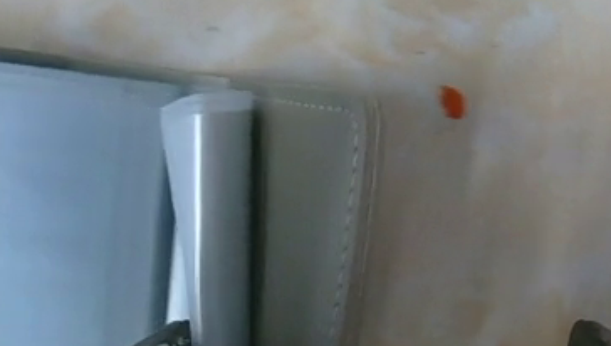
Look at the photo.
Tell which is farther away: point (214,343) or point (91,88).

It's point (91,88).

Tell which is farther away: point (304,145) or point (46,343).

It's point (46,343).

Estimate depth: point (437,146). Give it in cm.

Close to 15.3 centimeters.

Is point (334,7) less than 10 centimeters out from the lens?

No.

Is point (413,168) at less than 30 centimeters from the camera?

Yes.

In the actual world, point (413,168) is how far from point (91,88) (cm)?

6.9 centimeters

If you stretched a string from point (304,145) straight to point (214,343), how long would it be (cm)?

Looks like 4.0 centimeters.

